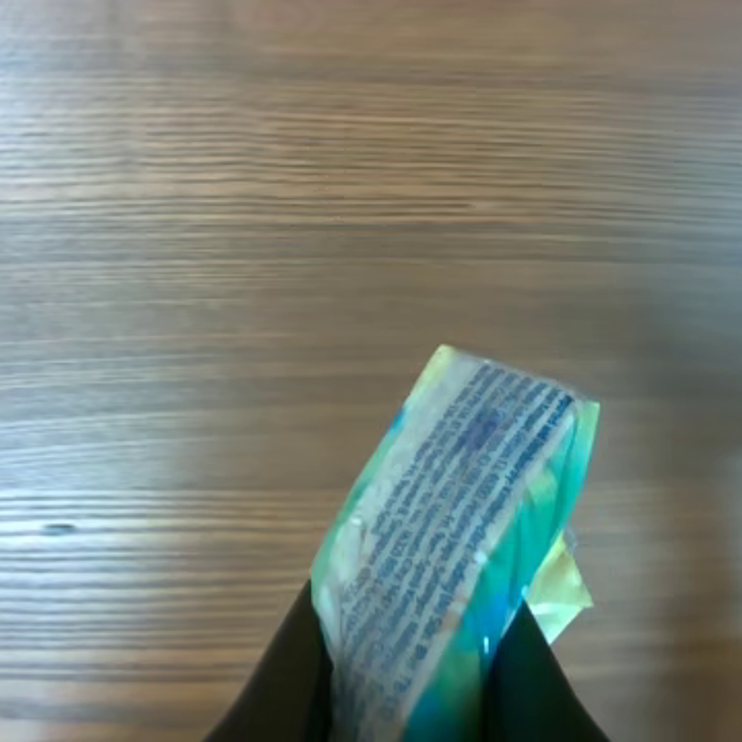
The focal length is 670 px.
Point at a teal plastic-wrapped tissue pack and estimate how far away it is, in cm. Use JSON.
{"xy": [444, 534], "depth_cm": 7.7}
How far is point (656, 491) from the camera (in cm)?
33.8
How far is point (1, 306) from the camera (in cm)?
25.9
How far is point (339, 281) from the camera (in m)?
0.275
